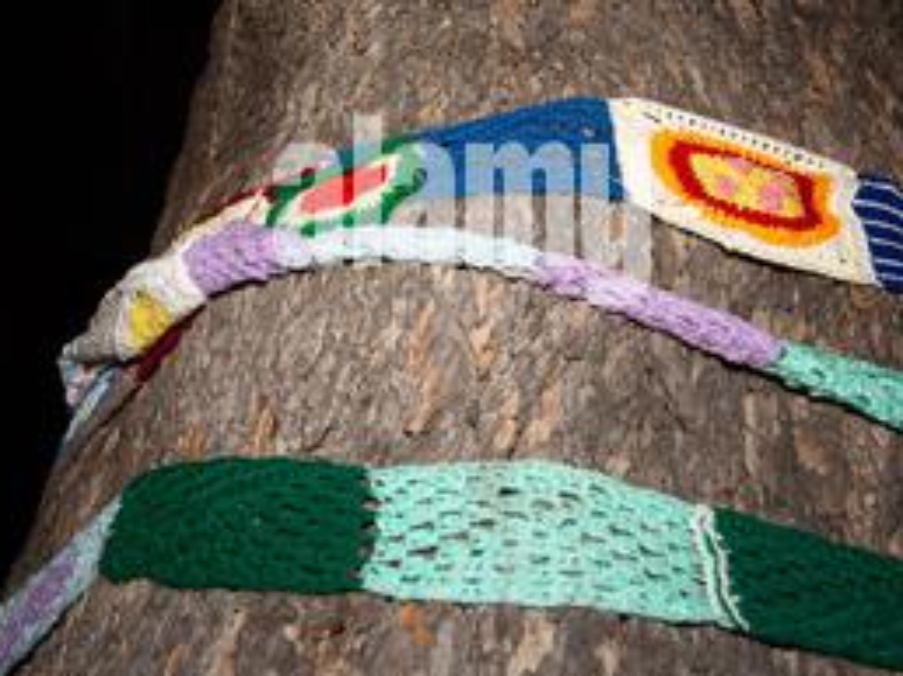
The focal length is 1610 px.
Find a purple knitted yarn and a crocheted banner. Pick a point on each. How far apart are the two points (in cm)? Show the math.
Purple knitted yarn: at (659, 309), depth ≈ 91.3 cm
Crocheted banner: at (544, 565), depth ≈ 80.9 cm
Difference in the image plane ≈ 14.4 cm
Depth difference = 91.3 − 80.9 = 10.4 cm
Distance = √(difference in the image plane² + depth difference²) = √(14.4² + 10.4²) = 17.8 cm
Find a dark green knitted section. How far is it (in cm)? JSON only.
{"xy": [243, 527], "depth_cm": 85.0}
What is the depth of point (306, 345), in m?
0.941
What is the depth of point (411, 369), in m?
0.909
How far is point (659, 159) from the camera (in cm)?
98.1
